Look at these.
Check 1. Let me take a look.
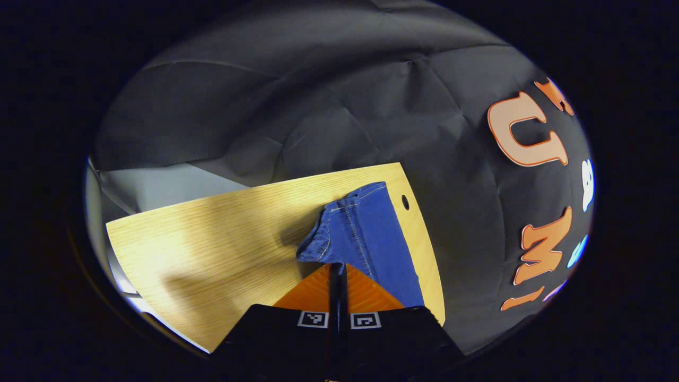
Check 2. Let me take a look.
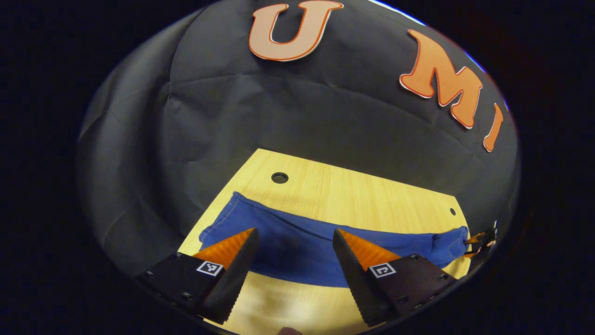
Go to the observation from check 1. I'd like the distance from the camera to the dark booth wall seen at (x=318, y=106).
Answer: Looks like 588 mm.
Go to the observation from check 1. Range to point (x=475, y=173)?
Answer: It's roughly 462 mm from the lens.
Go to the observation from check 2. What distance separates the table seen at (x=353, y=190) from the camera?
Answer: It's roughly 420 mm from the lens.
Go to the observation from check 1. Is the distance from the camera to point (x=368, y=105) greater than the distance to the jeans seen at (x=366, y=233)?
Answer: yep
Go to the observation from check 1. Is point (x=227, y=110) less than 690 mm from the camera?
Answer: yep
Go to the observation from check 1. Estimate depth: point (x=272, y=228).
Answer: It's about 174 mm away.
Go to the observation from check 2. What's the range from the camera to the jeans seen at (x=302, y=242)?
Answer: I'd say 263 mm.
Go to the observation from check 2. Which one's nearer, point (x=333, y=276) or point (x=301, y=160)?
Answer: Point (x=333, y=276), by the look of it.
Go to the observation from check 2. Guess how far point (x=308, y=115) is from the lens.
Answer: 403 mm or so.
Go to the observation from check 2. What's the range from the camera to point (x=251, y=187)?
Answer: Roughly 369 mm from the viewpoint.
